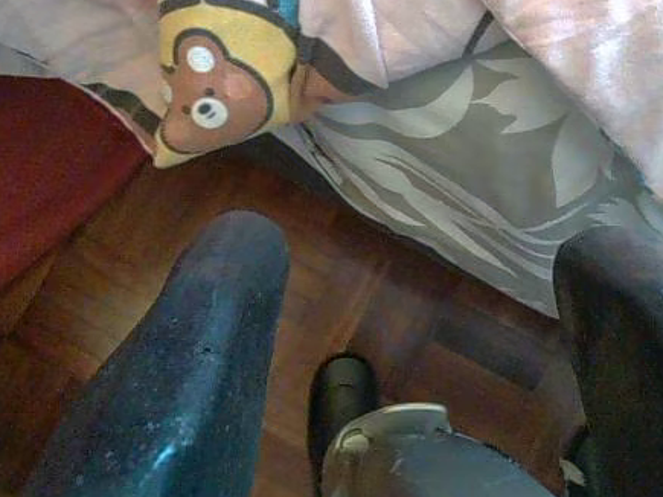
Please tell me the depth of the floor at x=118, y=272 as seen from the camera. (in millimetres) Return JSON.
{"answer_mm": 644}
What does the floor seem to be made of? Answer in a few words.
Brown wood, or a wood-look material
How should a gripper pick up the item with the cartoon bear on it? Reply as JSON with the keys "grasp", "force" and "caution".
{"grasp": "pinch the yellow corner that hangs down between the two fingers", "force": "gentle but firm enough that the cloth doesn't slip", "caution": "avoid catching the pale fabric next to it"}
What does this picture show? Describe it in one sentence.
A gripper with two dark fingers is held above a brown floor, facing rumpled pale and leaf-patterned fabric, a yellow cloth item with a cartoon bear face, and something red at the left.
